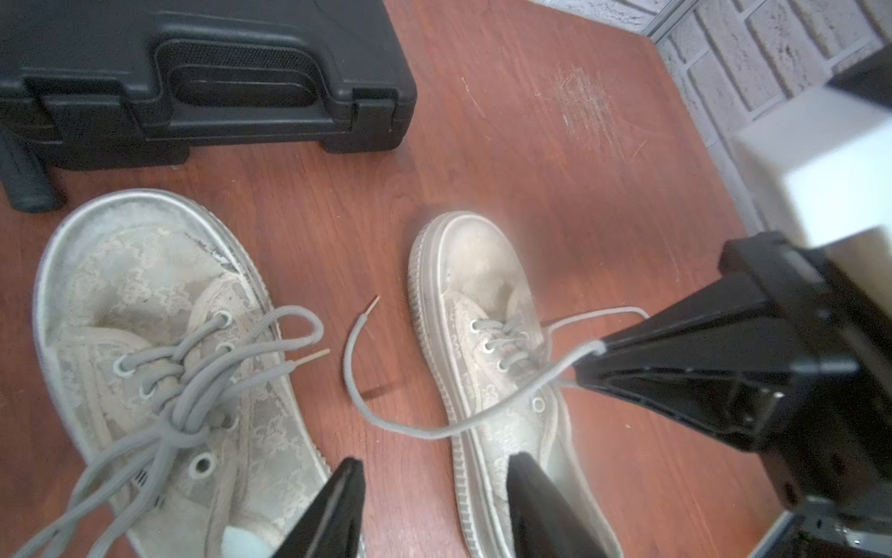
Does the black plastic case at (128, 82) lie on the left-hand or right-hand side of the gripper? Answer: That's left.
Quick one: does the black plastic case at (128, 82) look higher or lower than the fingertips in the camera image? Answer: In the camera image, the black plastic case at (128, 82) appears higher than the fingertips.
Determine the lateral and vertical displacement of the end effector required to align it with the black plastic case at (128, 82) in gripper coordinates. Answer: It's 159mm left and 104mm up in the gripper's frame.
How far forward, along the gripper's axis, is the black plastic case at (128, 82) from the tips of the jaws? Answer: 125mm ahead.
